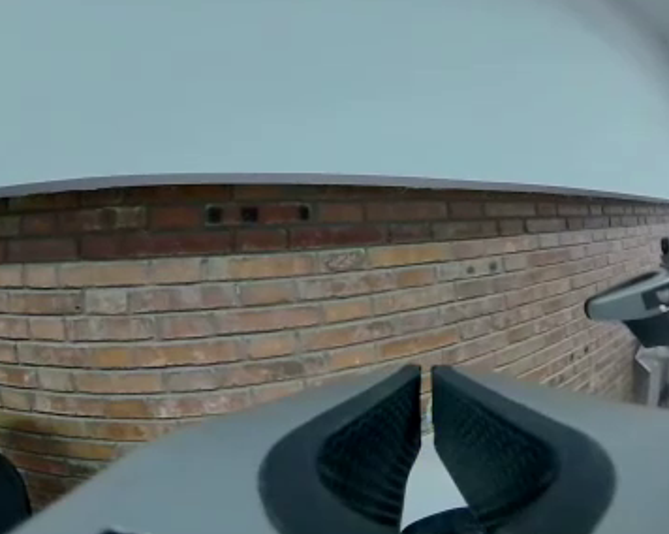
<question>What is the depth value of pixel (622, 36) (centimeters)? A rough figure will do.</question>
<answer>77 centimeters, roughly.</answer>
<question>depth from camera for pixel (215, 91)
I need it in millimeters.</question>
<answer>It's 480 millimeters away.</answer>
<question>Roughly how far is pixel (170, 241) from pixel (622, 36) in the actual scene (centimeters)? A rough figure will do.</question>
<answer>Best guess: 240 centimeters.</answer>
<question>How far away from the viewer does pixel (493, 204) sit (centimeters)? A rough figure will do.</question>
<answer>About 76 centimeters from the camera.</answer>
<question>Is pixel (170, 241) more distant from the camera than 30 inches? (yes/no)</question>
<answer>no</answer>
